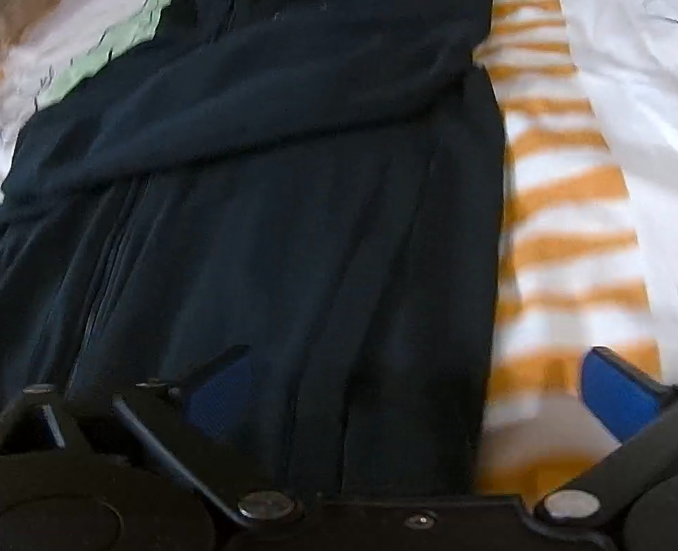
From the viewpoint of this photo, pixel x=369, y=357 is 185 mm away.
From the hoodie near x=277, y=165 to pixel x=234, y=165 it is 30 mm.
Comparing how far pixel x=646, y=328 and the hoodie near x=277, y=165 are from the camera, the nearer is pixel x=646, y=328.
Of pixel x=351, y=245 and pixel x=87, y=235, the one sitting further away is pixel x=87, y=235.
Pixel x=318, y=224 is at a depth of 231 mm.
